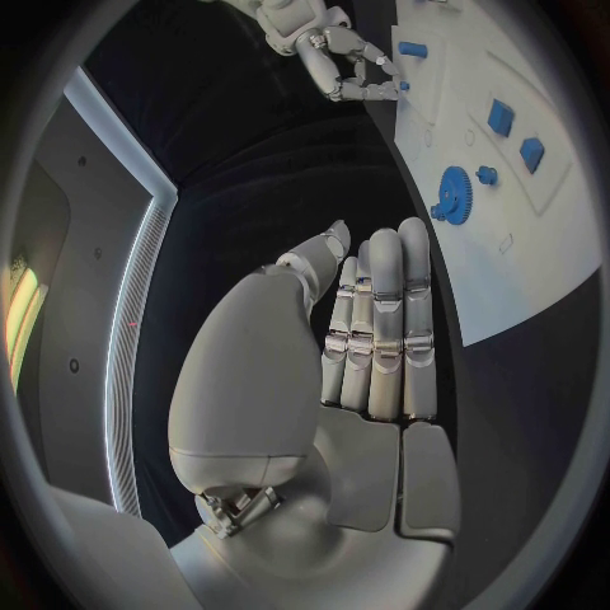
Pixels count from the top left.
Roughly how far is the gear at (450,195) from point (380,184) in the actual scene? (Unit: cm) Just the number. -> 62.3
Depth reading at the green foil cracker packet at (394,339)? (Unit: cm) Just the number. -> not in this picture
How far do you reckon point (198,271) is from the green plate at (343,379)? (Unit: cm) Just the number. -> green plate not visible
